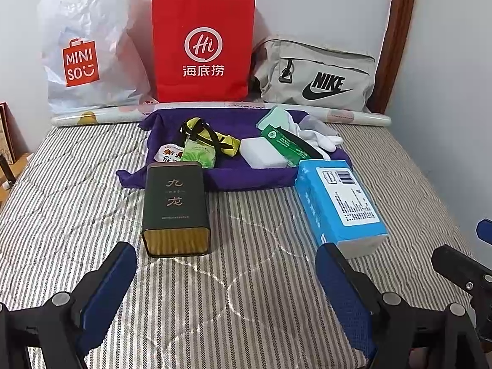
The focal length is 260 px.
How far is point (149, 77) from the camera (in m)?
0.62
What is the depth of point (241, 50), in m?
0.55
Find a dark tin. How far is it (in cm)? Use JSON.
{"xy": [175, 209], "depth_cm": 30.0}
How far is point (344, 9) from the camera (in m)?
0.60
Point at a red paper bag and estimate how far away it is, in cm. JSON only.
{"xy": [203, 48], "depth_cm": 53.6}
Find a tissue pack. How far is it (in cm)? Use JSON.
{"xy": [339, 207], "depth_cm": 32.4}
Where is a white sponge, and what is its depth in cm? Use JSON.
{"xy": [264, 153], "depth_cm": 44.0}
